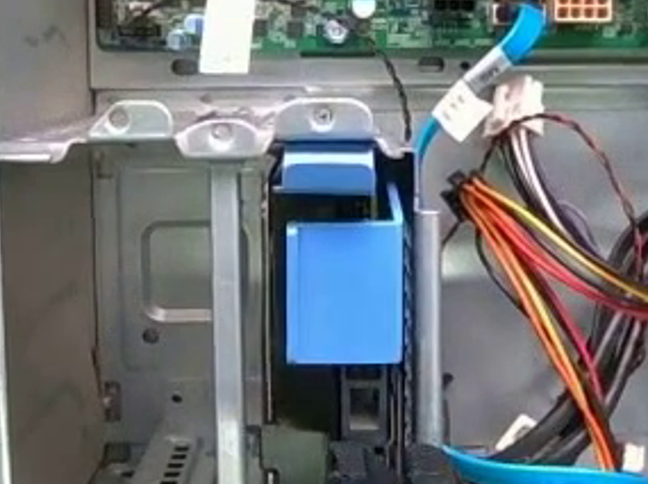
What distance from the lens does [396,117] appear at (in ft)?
1.004

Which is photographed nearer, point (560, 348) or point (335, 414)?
point (335, 414)

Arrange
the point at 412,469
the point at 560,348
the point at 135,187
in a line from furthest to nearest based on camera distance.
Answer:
the point at 135,187 → the point at 560,348 → the point at 412,469

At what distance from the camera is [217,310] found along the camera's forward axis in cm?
17.1

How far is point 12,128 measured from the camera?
0.766 feet

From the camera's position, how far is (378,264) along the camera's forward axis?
16.5cm

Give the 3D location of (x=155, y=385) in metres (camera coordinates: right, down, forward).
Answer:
(-0.061, 0.051, 0.332)

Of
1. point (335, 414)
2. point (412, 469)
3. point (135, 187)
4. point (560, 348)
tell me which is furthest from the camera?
point (135, 187)

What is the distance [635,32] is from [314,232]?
181 millimetres

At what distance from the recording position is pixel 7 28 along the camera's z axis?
0.750ft

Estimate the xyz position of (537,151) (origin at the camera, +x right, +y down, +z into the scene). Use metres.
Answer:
(0.074, -0.032, 0.310)

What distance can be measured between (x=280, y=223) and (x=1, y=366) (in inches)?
2.16

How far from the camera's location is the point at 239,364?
0.564 ft

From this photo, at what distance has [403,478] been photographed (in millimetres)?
152

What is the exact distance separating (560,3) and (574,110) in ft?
0.139

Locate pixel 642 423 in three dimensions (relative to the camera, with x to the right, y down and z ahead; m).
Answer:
(0.117, 0.066, 0.336)

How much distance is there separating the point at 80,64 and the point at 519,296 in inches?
6.22

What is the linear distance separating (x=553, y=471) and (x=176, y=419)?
0.532 ft

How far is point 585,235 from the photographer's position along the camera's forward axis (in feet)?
0.943

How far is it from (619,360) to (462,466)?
0.070m

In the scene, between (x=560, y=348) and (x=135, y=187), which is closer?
(x=560, y=348)

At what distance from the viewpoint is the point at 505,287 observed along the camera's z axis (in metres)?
0.254

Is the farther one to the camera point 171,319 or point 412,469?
point 171,319
